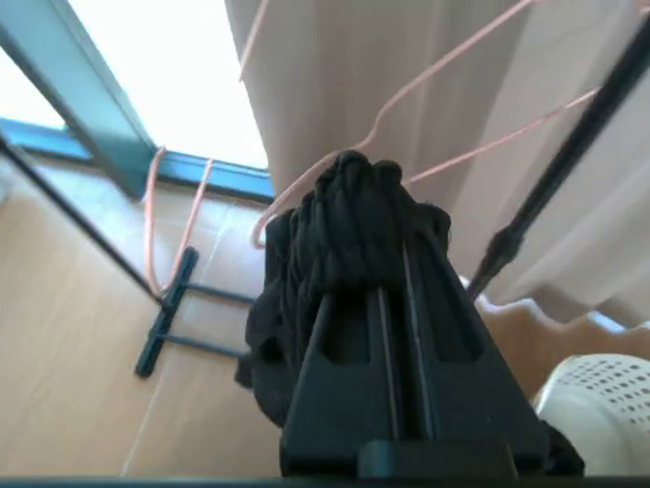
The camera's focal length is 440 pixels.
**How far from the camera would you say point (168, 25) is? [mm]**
1015 millimeters

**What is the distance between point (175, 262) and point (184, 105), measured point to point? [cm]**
47.6 centimeters

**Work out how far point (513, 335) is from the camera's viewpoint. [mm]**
1200 millimeters

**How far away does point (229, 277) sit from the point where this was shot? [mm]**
1374 millimeters

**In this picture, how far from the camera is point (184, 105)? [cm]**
128.8 centimeters

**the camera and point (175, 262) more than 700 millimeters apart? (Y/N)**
Y

